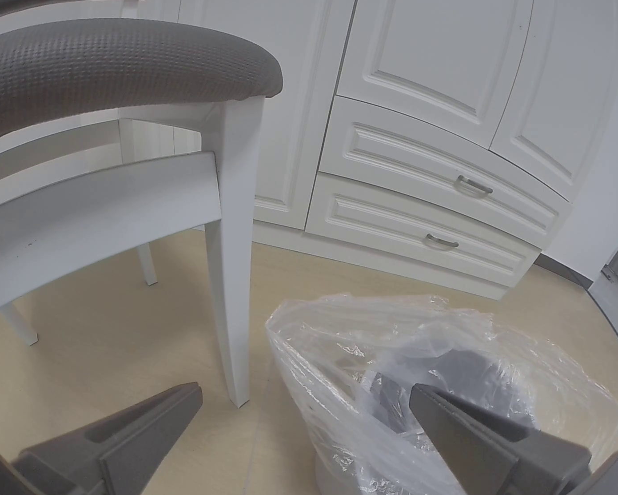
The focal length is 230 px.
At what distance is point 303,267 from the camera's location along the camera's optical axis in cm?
67.0

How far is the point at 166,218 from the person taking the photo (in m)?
0.107

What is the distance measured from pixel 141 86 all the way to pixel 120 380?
467 millimetres

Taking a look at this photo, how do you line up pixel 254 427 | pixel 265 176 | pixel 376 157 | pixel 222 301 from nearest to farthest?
pixel 222 301 < pixel 254 427 < pixel 376 157 < pixel 265 176

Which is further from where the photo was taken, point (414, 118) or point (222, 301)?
point (414, 118)

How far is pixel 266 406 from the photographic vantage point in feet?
1.089

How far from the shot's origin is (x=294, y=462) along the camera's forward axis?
26.2 cm

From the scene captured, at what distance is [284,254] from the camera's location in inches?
27.63

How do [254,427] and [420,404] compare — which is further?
[254,427]

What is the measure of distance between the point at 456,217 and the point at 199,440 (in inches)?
30.25

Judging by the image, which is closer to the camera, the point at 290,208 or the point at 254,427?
the point at 254,427

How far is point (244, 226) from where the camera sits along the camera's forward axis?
152 mm

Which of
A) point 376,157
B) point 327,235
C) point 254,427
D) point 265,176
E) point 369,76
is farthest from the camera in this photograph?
point 327,235

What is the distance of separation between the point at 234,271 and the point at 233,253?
0.017m

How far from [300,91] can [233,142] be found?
0.464 meters

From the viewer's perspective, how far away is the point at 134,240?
3.80 inches

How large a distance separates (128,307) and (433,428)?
0.586 m

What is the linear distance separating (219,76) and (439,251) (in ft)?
2.377

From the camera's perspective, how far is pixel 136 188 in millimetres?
88

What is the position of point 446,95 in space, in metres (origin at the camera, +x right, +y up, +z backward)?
(0.309, 0.351, -0.429)

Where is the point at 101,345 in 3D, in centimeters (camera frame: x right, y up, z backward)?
(-41.8, -18.5, -33.2)

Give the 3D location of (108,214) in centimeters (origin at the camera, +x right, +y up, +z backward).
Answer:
(-8.7, 1.7, -8.1)

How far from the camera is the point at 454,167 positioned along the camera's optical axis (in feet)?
1.661
